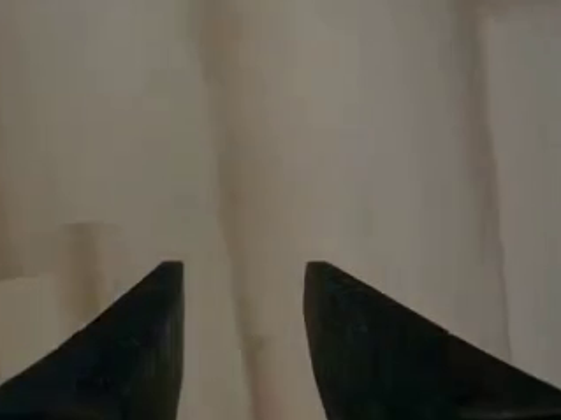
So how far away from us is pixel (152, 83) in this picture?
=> 270 mm.
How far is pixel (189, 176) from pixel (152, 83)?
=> 49 mm or so.
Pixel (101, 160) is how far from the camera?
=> Roughly 271 mm from the viewpoint.
